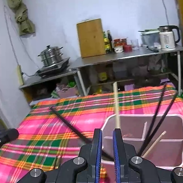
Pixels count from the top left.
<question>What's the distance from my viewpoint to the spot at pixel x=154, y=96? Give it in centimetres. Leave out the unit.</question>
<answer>54.2</answer>
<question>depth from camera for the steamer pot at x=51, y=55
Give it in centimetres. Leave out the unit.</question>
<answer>145.4</answer>
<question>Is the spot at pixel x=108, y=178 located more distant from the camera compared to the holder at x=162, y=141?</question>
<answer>yep</answer>
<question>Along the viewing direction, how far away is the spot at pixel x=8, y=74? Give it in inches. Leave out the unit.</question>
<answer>52.0</answer>
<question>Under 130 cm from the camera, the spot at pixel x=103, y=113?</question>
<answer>yep</answer>
